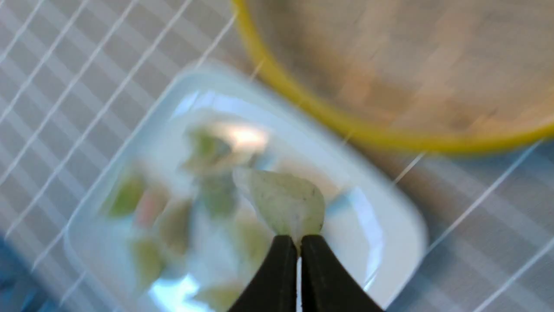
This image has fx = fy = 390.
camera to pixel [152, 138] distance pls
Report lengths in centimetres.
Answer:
35.2 centimetres
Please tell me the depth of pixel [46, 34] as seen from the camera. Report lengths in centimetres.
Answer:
41.1 centimetres
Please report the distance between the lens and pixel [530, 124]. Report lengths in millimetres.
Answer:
222 millimetres
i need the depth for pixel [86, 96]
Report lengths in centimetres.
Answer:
38.7 centimetres
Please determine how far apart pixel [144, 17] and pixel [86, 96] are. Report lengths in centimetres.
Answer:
9.4 centimetres
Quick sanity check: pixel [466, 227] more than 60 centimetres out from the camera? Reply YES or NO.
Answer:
NO
